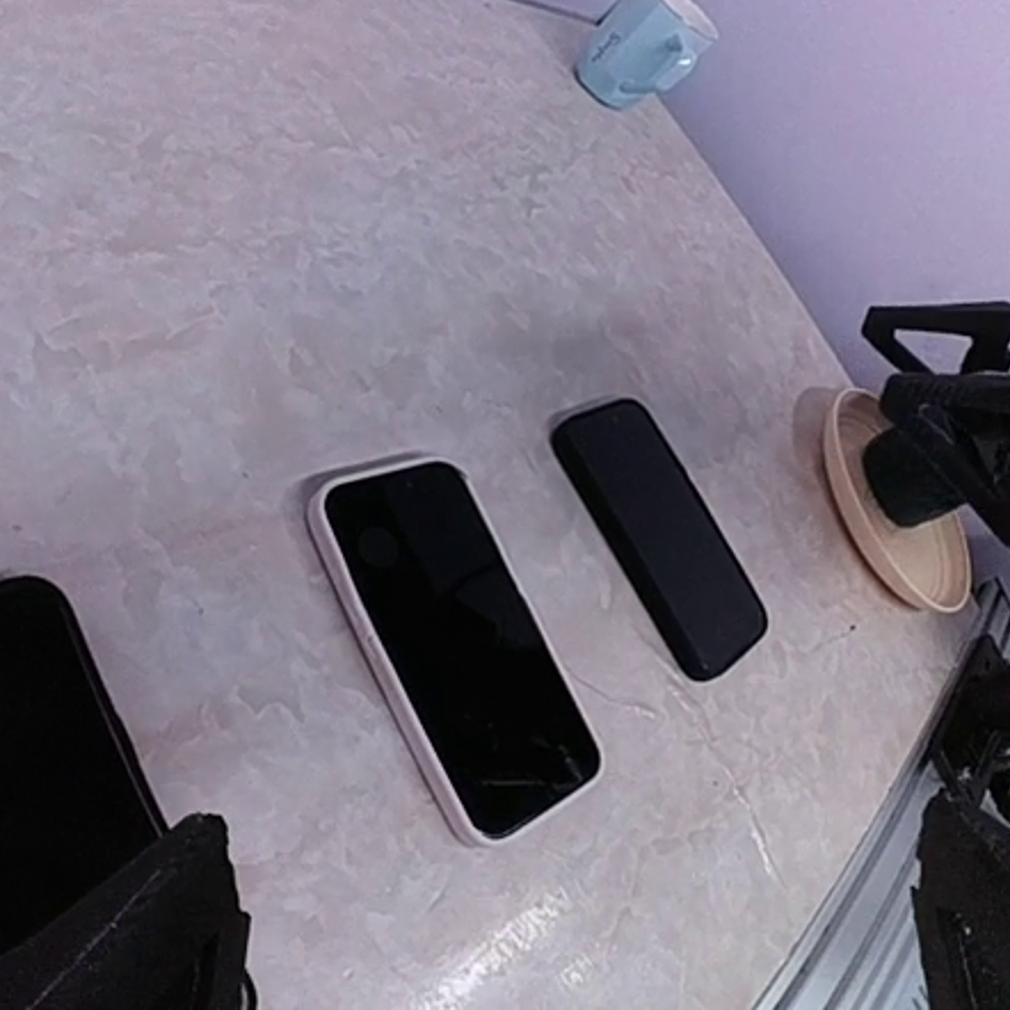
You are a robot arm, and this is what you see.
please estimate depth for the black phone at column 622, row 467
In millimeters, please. around 420 mm
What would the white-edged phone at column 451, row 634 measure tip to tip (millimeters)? around 150 mm
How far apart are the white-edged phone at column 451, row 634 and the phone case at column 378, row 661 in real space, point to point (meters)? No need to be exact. around 0.03 m
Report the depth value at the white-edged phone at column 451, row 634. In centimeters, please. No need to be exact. around 30 cm
